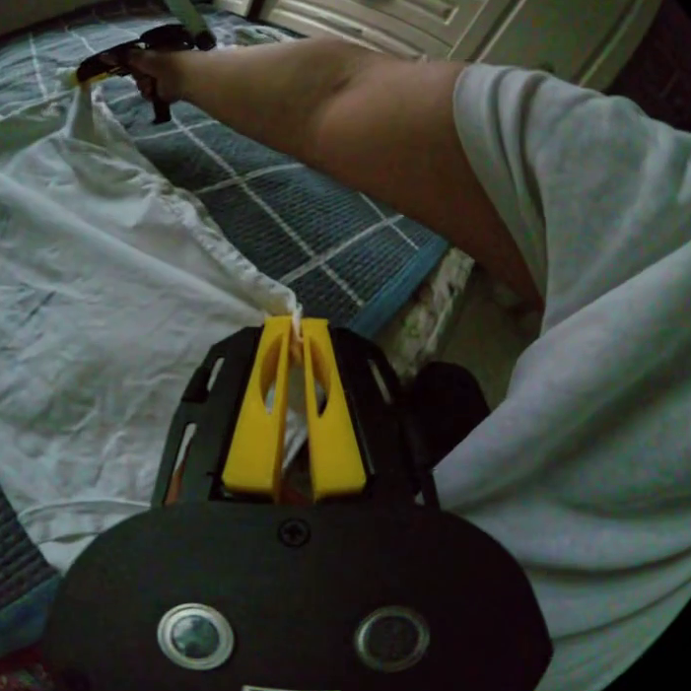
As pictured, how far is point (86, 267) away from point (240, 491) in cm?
26.2

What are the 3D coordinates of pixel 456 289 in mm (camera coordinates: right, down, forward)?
(207, -99, 490)

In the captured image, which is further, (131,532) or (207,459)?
(207,459)

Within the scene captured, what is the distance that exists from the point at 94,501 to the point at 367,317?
321mm

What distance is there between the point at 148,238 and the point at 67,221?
10.1 centimetres

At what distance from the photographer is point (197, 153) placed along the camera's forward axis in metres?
0.308

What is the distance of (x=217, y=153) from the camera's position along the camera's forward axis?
12.77 inches

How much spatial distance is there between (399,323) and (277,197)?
240 millimetres

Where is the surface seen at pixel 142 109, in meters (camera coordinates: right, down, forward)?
(-0.338, -0.410, 0.283)

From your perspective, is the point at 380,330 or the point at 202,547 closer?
the point at 202,547

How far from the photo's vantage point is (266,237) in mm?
306

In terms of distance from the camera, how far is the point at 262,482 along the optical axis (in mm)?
62

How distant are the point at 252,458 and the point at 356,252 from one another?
34.2 centimetres

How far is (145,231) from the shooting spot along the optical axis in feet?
0.692

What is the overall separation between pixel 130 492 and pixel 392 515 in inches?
8.01

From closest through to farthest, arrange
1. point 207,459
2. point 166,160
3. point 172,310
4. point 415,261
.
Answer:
1. point 207,459
2. point 172,310
3. point 166,160
4. point 415,261

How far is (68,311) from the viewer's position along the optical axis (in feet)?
0.525

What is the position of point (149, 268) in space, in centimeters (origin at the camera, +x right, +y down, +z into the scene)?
(-17.6, -6.8, 20.4)

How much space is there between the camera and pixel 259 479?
6.2cm

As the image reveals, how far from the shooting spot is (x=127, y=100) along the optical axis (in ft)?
0.895

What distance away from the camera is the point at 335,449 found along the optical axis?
0.241ft

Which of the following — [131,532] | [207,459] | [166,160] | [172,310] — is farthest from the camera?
[166,160]
